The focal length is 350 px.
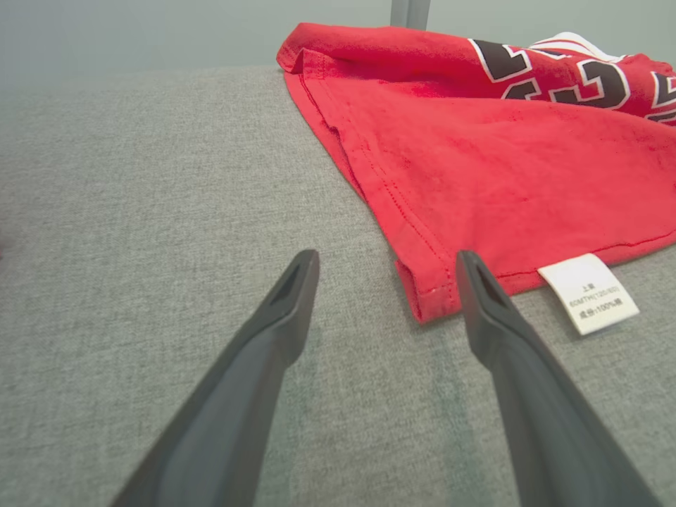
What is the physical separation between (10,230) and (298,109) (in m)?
0.168

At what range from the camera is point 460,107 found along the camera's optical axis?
213 millimetres

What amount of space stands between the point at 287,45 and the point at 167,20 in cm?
34.8

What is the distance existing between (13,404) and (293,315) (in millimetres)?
105

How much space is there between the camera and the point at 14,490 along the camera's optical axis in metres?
0.101

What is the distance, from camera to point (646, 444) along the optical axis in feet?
0.334

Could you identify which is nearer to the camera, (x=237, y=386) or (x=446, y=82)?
(x=237, y=386)

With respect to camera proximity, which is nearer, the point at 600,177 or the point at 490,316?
the point at 490,316

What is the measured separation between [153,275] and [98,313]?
2.2 cm

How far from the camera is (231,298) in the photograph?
5.43 inches

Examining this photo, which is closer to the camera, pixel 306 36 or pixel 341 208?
pixel 341 208

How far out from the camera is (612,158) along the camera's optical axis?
0.585 ft

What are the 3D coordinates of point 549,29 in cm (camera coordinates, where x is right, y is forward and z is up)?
(43.0, 62.5, 46.0)

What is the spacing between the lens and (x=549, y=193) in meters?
0.157

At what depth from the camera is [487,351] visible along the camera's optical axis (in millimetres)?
79

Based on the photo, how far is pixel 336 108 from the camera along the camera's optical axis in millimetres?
227

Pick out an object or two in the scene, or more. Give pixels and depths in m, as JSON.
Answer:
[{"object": "white label", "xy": [587, 292], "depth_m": 0.121}]

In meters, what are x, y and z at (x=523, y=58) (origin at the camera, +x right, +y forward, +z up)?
(0.124, 0.210, 0.132)
